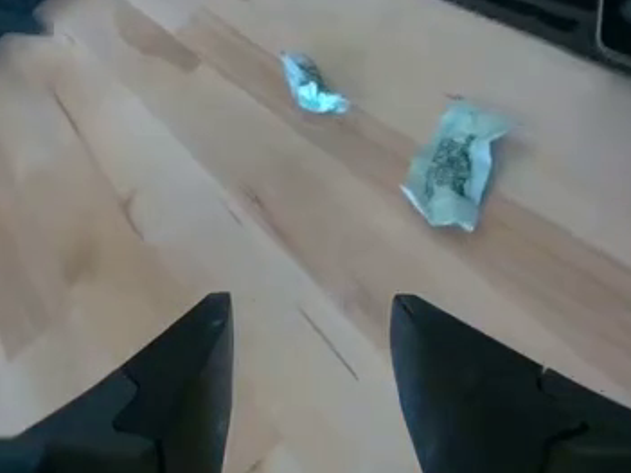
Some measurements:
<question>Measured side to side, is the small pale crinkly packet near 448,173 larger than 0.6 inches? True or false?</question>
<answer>True.</answer>
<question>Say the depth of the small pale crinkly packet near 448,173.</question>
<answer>~8.7 inches.</answer>
